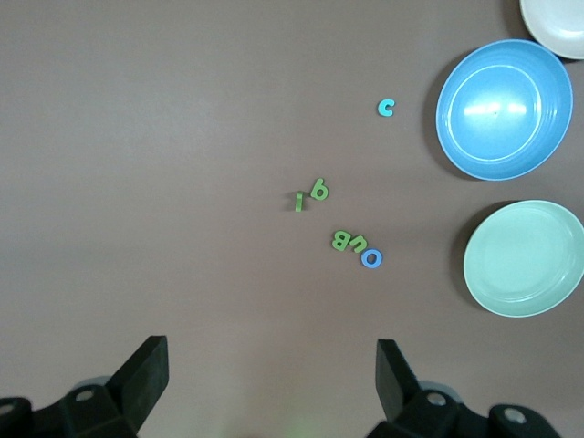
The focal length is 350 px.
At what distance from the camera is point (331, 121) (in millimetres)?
545

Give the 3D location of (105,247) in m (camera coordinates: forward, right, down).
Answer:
(0.591, -0.319, 0.042)

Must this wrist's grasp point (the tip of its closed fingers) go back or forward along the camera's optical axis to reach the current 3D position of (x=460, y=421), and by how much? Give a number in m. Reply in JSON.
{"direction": "back", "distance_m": 0.065}

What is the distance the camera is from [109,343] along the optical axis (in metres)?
0.63

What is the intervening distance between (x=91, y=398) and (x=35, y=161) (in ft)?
1.96

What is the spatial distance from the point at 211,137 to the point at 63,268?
1.127 ft

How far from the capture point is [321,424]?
26.14 inches

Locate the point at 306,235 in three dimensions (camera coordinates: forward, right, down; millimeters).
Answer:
(585, 18, 21)

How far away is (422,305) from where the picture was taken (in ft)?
2.00

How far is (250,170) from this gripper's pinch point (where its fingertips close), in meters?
0.43

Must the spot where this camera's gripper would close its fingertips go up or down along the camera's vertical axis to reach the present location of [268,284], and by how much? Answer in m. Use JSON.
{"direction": "down", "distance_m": 0.042}

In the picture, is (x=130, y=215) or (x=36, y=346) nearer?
(x=130, y=215)

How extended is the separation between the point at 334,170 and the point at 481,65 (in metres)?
0.26

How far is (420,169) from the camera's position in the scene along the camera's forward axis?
56.0cm

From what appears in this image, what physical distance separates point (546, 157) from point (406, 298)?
0.30 metres

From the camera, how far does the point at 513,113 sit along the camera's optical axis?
53.4 centimetres

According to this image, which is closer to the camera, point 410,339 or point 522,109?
point 522,109

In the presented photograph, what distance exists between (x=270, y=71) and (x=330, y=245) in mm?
288

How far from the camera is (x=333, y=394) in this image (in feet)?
2.13

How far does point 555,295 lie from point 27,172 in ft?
2.92

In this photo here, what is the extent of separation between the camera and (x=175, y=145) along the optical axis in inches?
21.82

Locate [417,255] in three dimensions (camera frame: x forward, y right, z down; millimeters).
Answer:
(590, 205, 54)

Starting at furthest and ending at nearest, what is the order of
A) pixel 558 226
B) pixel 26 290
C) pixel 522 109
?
pixel 26 290 > pixel 558 226 > pixel 522 109

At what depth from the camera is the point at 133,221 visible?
0.58 m

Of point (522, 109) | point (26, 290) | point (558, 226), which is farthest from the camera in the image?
point (26, 290)

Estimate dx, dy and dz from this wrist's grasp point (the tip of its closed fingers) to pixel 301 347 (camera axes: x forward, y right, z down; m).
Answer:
(0.465, 0.022, 0.159)
